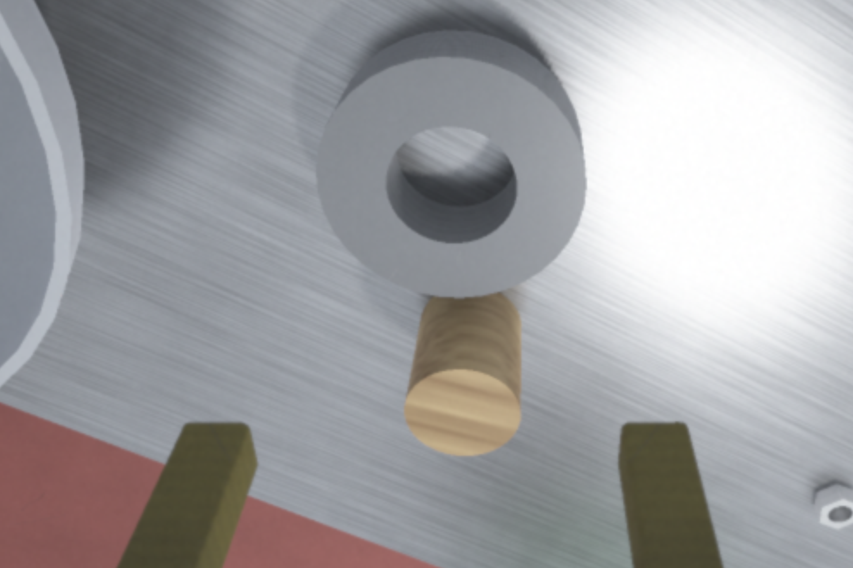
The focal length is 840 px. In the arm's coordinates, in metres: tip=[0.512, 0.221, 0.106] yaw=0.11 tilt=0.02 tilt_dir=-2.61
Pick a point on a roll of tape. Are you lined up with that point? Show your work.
Roll of tape: at (423, 227)
Going straight down, the gripper lands at: (480, 103)
Gap right in the picture ≈ -0.014 m
Gap up in the picture ≈ -0.028 m
Picture right, in the arm's axes = (cos(yaw), sin(yaw)) = (cos(0.11), sin(0.11)) = (0.994, 0.110)
Picture up, in the arm's axes = (-sin(yaw), cos(yaw)) = (-0.110, 0.994)
Move = gap right × picture right + gap up × picture up = -0.014 × (0.994, 0.110) + (-0.028) × (-0.110, 0.994) = (-0.011, -0.029) m
Goal = tip + move = (0.512, 0.221) + (-0.011, -0.029) = (0.501, 0.192) m
Length of the move = √((-0.011)² + (-0.029)²) = 0.031 m
Lined up (within 0.02 m)? 0.031 ≥ 0.02, so no
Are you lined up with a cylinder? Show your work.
Cylinder: at (467, 375)
Going straight down, the gripper lands at: (480, 103)
Gap right in the picture ≈ -0.002 m
Gap up in the picture ≈ -0.057 m
Picture right, in the arm's axes = (cos(yaw), sin(yaw)) = (cos(0.11), sin(0.11)) = (0.994, 0.110)
Picture up, in the arm's axes = (-sin(yaw), cos(yaw)) = (-0.110, 0.994)
Move = gap right × picture right + gap up × picture up = -0.002 × (0.994, 0.110) + (-0.057) × (-0.110, 0.994) = (0.004, -0.057) m
Goal = tip + move = (0.512, 0.221) + (0.004, -0.057) = (0.516, 0.164) m
Length of the move = √(0.004² + (-0.057)²) = 0.057 m
Lined up (within 0.02 m)? 0.057 ≥ 0.02, so no
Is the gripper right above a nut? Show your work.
Nut: at (838, 506)
Going straight down, the gripper lands at: (480, 103)
Gap right in the picture ≈ 0.120 m
Gap up in the picture ≈ -0.147 m
Picture right, in the arm's axes = (cos(yaw), sin(yaw)) = (cos(0.11), sin(0.11)) = (0.994, 0.110)
Picture up, in the arm's axes = (-sin(yaw), cos(yaw)) = (-0.110, 0.994)
Move = gap right × picture right + gap up × picture up = 0.120 × (0.994, 0.110) + (-0.147) × (-0.110, 0.994) = (0.135, -0.133) m
Goal = tip + move = (0.512, 0.221) + (0.135, -0.133) = (0.647, 0.088) m
Length of the move = √(0.135² + (-0.133)²) = 0.190 m
Lined up (within 0.02 m)? 0.190 ≥ 0.02, so no
